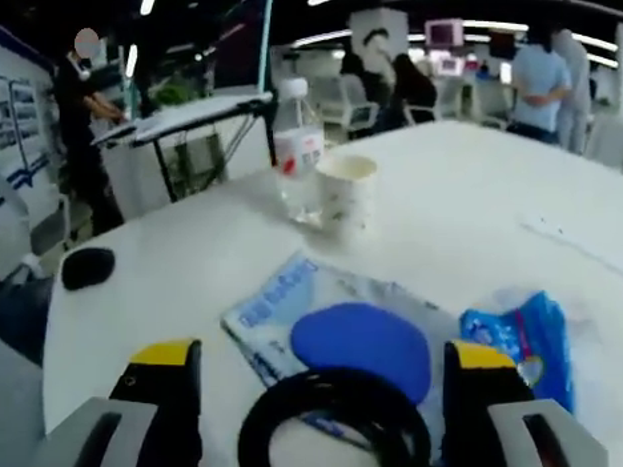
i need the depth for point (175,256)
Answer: 0.33 m, roughly.
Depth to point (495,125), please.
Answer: I'd estimate 1.97 m.
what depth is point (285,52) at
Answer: About 4.48 m from the camera.
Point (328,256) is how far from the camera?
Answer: The depth is 0.30 m.
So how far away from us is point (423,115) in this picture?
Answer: 2.30 m or so.
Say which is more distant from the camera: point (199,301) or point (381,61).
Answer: point (381,61)
